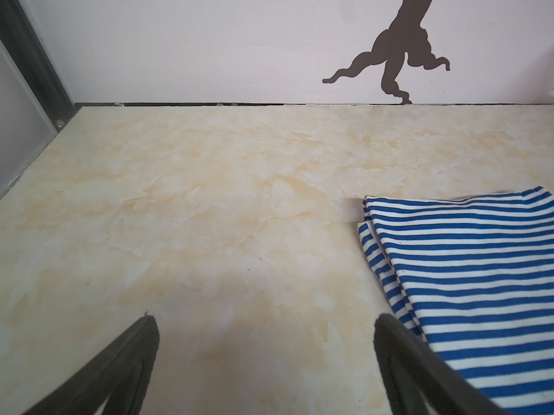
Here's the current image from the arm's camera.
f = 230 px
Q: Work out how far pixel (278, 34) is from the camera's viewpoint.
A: 37.8 cm
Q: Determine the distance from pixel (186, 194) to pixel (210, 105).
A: 24.4 cm
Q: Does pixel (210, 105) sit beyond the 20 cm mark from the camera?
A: yes
